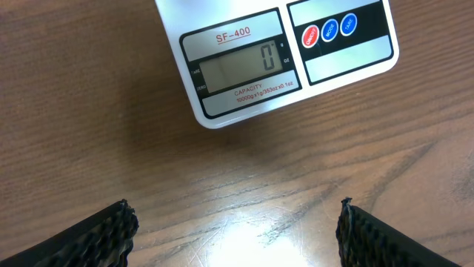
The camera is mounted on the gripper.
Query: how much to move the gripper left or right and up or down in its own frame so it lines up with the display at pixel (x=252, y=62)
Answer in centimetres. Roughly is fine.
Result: The gripper should go 1 centimetre to the right and 4 centimetres up.
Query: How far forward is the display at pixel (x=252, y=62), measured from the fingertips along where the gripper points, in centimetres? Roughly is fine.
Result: Something like 9 centimetres.
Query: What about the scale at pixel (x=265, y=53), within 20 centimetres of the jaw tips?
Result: yes
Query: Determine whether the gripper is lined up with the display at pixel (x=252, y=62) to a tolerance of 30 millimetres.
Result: no
